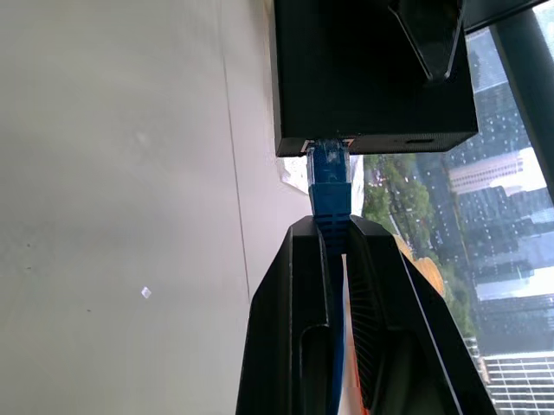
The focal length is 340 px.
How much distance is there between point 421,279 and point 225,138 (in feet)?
0.877

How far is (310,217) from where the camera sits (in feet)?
0.318

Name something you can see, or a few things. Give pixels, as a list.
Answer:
- blue Ethernet cable [329,187]

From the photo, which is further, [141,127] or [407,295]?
[141,127]

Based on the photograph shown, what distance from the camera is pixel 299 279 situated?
68 millimetres

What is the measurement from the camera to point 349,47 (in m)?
0.089

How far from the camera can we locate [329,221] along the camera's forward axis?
0.303 feet

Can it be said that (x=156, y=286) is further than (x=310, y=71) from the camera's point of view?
Yes

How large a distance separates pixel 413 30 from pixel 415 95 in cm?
1.6

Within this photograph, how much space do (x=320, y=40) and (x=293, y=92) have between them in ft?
0.053

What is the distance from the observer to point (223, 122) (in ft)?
1.055

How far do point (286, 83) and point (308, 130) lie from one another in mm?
14

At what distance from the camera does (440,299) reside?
6.6cm

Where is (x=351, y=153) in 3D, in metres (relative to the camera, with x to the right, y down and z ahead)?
(0.023, -0.016, 0.100)

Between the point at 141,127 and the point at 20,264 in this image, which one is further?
the point at 141,127

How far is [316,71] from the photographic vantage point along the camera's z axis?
3.52 inches

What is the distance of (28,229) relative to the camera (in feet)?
0.465

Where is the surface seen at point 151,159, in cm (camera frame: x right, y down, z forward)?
(-7.8, -3.1, 22.0)
